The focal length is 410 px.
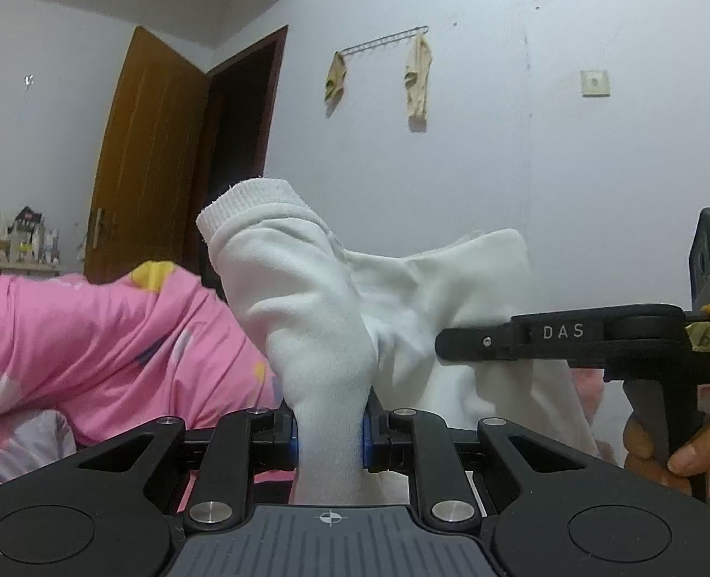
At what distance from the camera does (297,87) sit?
5.634 ft

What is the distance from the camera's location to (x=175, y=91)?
203.9 cm

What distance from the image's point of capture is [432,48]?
1248 mm

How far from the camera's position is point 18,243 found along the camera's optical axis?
56.44 inches

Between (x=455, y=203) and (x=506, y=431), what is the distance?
3.802ft

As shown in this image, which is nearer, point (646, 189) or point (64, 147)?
point (646, 189)

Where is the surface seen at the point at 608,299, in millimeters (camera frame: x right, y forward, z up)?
(632, 881, -23)

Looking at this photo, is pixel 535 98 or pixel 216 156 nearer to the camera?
pixel 535 98

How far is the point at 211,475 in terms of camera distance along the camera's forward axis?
0.229ft

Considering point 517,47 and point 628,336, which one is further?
point 517,47

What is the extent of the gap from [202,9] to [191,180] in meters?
1.270

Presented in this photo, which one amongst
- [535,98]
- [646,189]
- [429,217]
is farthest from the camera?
[429,217]

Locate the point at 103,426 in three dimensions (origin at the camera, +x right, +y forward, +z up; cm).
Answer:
(-28.6, 38.7, -15.8)

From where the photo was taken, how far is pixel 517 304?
0.790 ft

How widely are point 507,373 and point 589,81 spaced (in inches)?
43.14

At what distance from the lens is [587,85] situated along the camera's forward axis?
91.2 centimetres

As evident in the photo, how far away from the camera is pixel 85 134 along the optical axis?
1827mm

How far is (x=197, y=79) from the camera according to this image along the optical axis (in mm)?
2196

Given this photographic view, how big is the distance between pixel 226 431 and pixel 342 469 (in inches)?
1.89

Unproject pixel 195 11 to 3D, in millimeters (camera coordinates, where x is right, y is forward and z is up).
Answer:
(-1055, 2182, 1905)

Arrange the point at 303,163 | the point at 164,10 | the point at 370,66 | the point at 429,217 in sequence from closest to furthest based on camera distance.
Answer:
the point at 429,217
the point at 370,66
the point at 303,163
the point at 164,10

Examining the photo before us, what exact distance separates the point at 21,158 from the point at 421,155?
2028 mm

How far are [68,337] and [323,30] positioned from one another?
179.7 cm
